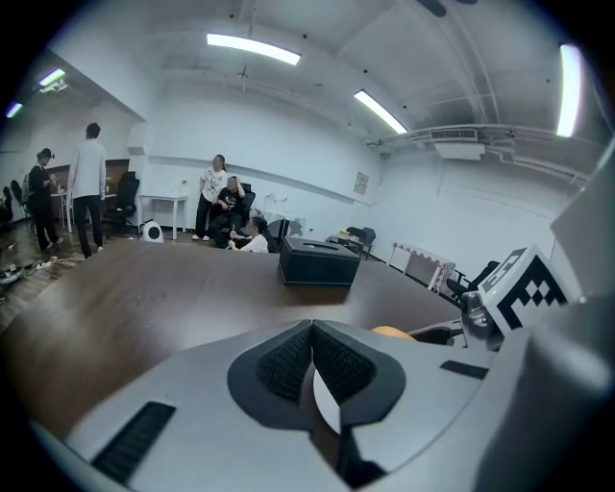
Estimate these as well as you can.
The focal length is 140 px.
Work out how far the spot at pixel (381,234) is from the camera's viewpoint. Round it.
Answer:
4.10 m.
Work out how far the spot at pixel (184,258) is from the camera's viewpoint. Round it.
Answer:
0.37 m.
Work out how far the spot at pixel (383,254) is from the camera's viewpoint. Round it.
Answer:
4.01 m.
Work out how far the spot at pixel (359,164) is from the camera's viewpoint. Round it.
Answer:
3.75 m.
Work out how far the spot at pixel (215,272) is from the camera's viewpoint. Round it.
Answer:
0.36 m.
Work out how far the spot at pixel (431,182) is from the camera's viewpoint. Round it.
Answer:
2.82 m.
